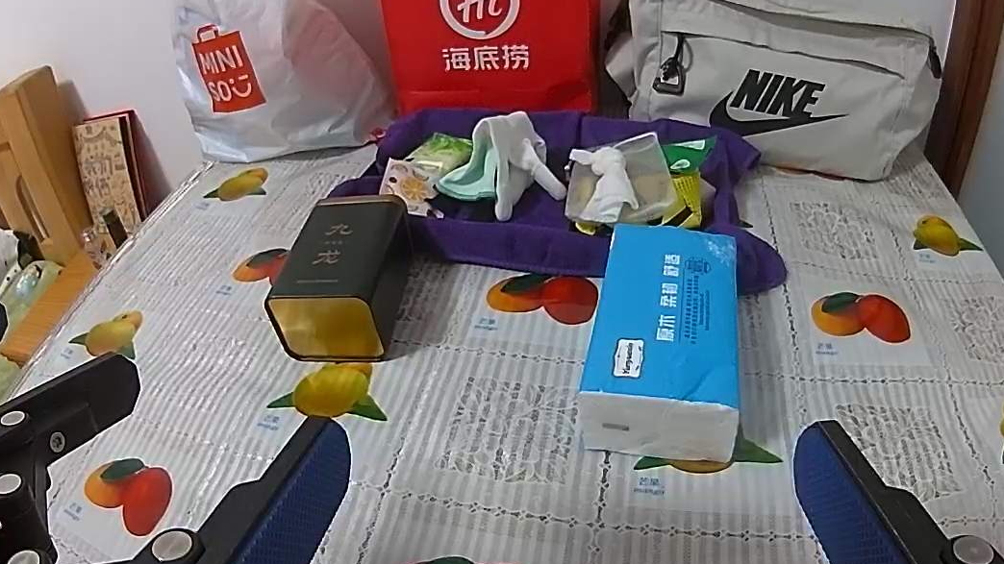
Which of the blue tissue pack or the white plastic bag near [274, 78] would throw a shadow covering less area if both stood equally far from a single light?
the blue tissue pack
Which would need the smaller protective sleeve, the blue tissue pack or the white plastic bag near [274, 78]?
the blue tissue pack
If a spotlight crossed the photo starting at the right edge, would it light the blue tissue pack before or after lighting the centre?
before
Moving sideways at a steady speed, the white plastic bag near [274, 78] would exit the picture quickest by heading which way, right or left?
left
